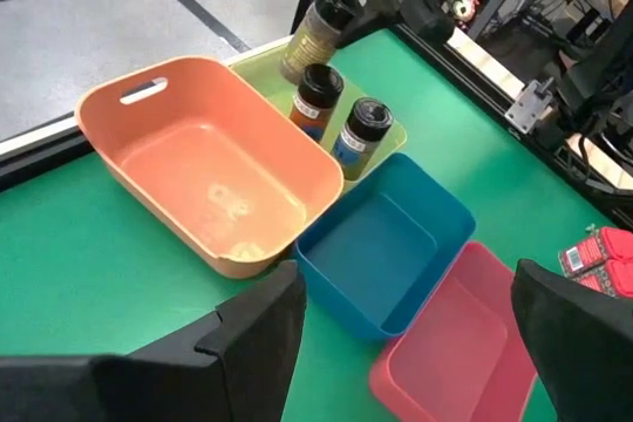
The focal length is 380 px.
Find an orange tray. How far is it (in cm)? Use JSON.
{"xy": [222, 168], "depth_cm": 41.0}
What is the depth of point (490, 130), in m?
0.659
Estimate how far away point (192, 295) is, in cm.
33.7
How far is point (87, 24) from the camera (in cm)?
148.8
